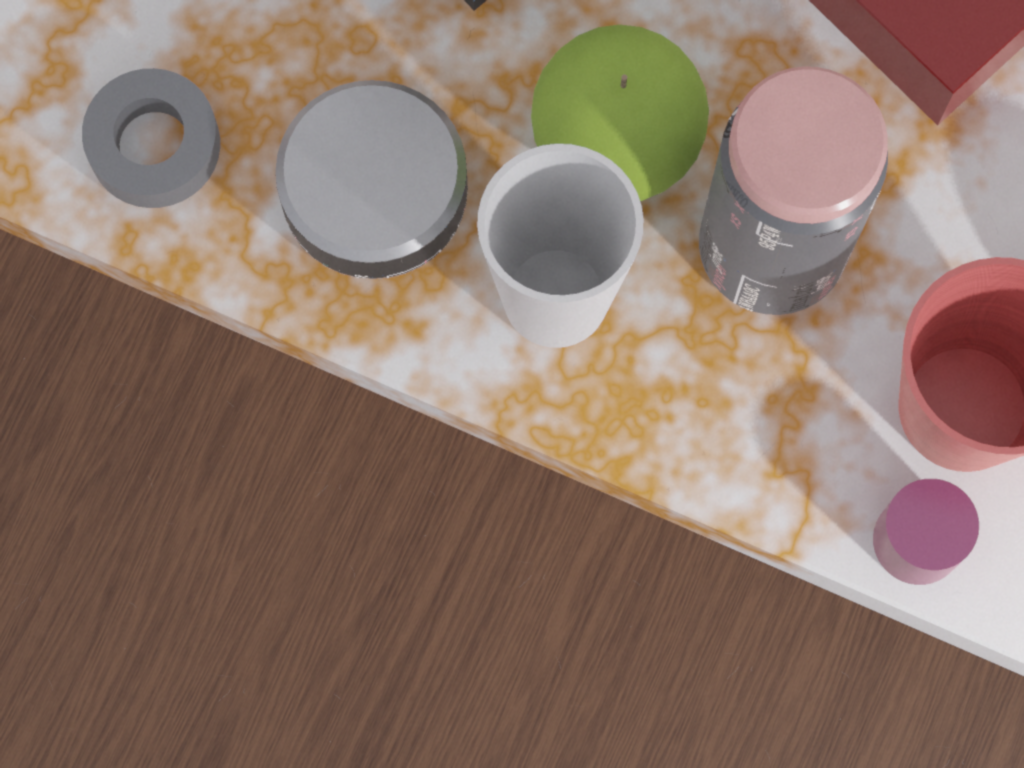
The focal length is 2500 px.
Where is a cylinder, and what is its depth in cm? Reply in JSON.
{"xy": [926, 531], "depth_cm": 106.2}
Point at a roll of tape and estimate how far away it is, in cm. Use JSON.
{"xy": [139, 101], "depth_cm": 113.2}
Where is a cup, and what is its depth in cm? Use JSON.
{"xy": [966, 367], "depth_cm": 111.6}
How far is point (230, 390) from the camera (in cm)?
179.2
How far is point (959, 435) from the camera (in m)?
1.015
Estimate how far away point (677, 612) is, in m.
1.754
